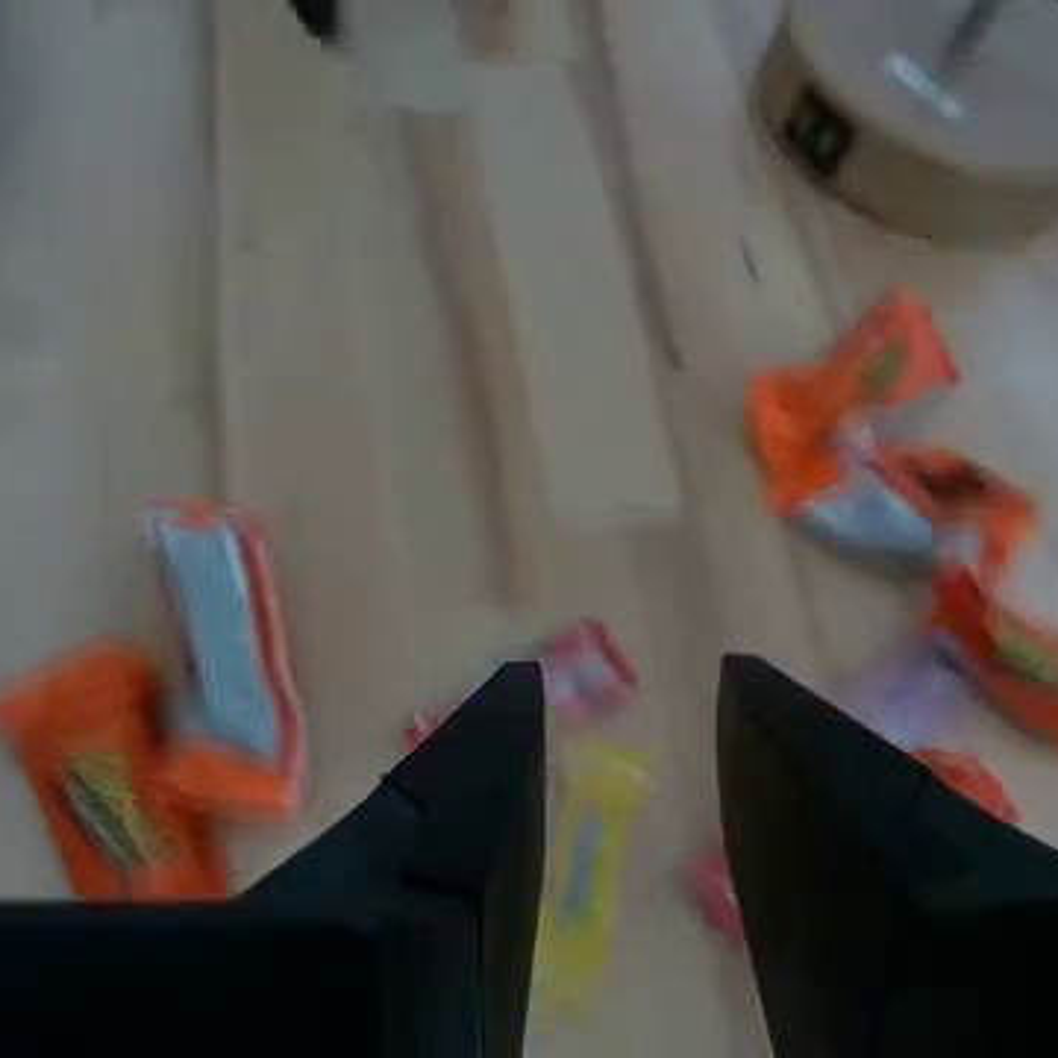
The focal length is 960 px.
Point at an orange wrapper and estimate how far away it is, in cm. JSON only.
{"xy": [1053, 680], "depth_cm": 25.7}
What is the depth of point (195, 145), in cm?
32.8
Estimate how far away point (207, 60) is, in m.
0.348
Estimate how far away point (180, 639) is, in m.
0.247
